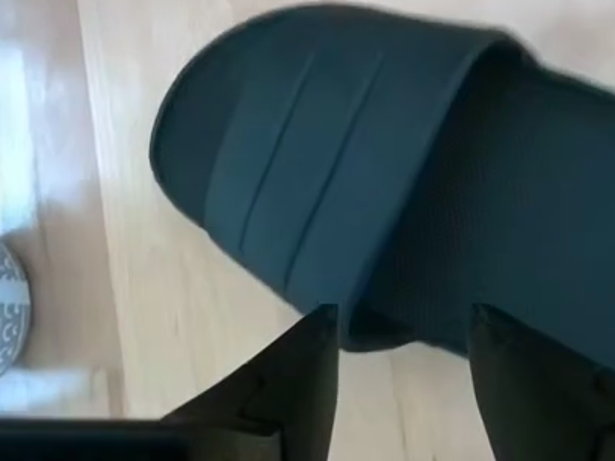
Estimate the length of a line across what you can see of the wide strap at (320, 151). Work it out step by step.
Actual size: about 7.8 cm
Edge pixels: (243, 264), (411, 20)
Apparent size = sqrt((411 - 243)^2 + (264 - 20)^2) = 296 px
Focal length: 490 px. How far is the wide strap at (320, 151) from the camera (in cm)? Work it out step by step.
Distance = focal length * actual size / apparent size = 490 * 7.8 / 296 = 12.9 cm
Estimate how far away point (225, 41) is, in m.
0.171
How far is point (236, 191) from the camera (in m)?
0.134
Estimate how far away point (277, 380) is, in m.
0.070
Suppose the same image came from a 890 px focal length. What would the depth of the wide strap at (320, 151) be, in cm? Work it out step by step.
Distance = focal length * actual size / apparent size = 890 * 7.8 / 296 = 23.5 cm
